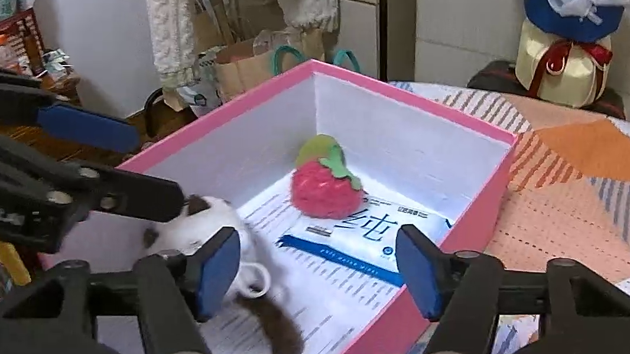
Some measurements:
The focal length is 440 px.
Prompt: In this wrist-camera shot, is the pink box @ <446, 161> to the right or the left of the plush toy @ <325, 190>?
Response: right

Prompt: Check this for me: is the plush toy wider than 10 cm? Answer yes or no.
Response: no

